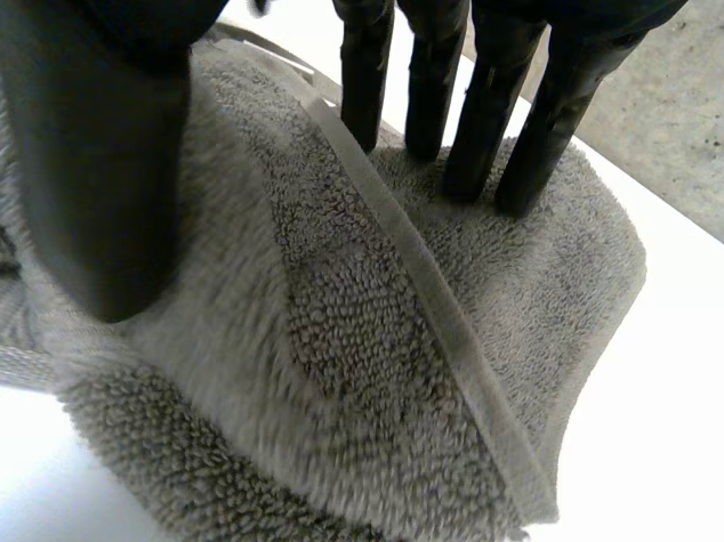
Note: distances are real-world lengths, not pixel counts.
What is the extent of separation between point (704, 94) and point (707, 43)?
51 millimetres

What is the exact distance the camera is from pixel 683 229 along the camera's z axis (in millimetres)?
495

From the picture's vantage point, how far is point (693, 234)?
499 millimetres

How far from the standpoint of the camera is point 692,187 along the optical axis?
20.61 inches

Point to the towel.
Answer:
(372, 386)

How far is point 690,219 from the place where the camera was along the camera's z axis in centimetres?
53.2

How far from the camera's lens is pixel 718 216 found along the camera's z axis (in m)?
0.514

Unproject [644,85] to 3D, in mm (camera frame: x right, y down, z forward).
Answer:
(334, -220, 528)

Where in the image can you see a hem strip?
(442, 329)

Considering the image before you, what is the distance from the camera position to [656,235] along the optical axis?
455mm

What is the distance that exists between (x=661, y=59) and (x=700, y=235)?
0.674 ft

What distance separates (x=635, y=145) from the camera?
0.549 metres

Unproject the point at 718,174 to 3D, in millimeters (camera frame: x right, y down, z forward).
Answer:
(402, -109, 505)

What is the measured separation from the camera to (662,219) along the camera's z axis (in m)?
0.496

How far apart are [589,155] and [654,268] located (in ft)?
0.700
